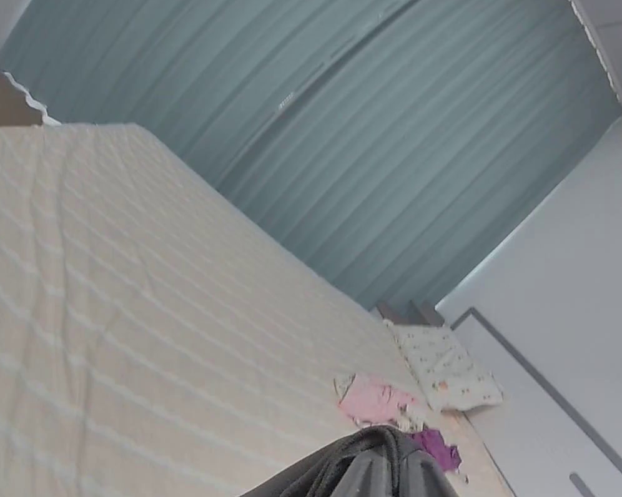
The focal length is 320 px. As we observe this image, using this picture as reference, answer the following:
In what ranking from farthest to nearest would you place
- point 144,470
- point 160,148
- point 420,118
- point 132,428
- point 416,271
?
point 416,271, point 420,118, point 160,148, point 132,428, point 144,470

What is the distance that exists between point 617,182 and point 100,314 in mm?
2532

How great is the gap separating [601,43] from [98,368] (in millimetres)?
3102

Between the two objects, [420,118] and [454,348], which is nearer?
[454,348]

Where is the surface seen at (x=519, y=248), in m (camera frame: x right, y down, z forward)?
(1.368, -0.026, 1.859)

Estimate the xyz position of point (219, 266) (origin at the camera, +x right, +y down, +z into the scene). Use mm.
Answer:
(-271, 51, 973)

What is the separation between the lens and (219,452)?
448 mm

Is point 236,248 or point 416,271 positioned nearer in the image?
point 236,248

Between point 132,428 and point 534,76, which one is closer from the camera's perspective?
point 132,428

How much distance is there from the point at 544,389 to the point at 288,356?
1193mm

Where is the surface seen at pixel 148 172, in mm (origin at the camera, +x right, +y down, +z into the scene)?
(-572, -269, 1116)

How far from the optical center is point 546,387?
1.118 metres

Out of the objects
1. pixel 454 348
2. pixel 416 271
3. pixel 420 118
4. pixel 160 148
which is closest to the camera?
pixel 160 148

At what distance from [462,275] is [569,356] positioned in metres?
1.080

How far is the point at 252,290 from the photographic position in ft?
3.296

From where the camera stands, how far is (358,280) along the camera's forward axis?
2.115m

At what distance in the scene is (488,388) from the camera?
1.291 m

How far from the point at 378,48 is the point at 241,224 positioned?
3.996 ft

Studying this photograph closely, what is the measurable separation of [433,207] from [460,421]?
4.258 feet

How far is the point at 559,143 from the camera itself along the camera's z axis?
1843mm

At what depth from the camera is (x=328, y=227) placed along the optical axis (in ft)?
6.518

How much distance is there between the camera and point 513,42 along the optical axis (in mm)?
1632

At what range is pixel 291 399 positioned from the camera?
68.7 centimetres
